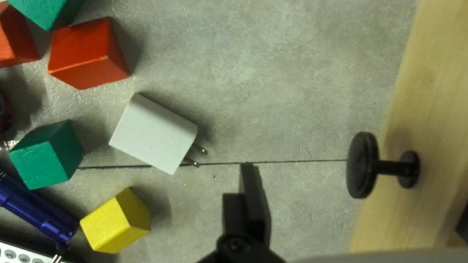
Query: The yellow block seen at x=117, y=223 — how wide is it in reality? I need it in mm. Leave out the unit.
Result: 53
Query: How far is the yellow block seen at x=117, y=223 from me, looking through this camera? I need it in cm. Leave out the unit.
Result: 28.1
